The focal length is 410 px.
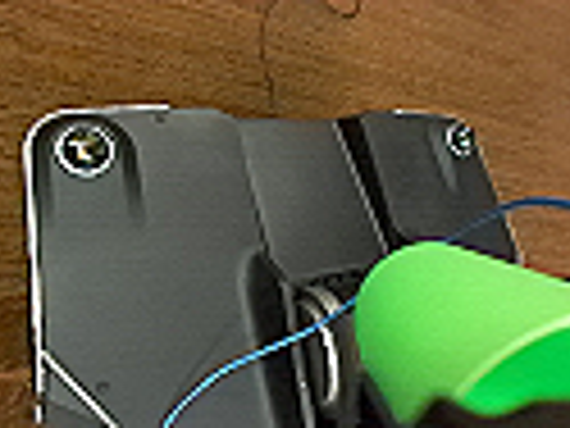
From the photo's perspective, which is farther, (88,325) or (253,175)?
(253,175)

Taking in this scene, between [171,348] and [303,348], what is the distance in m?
0.126

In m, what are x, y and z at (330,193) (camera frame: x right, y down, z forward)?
(0.064, -0.029, 0.575)

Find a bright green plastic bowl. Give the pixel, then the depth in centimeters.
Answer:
[494, 330], 13.9 centimeters

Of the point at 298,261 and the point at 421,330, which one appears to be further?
the point at 298,261

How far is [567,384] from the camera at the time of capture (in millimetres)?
176

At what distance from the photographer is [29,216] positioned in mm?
400

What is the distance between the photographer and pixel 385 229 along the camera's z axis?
568 mm

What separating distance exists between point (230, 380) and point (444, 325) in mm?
302

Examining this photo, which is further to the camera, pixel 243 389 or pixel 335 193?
pixel 335 193

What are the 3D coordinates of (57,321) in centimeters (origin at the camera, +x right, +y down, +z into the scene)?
(-20.3, 9.6, 38.0)

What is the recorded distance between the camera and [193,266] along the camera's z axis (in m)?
0.432

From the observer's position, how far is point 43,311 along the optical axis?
379 millimetres

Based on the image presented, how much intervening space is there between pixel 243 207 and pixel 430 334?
34.1 cm

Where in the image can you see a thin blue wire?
(266, 352)

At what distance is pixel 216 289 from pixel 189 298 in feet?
0.093

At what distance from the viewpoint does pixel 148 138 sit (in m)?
0.461

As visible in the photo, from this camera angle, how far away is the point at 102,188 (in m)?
0.429

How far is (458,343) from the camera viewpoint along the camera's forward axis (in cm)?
14.3
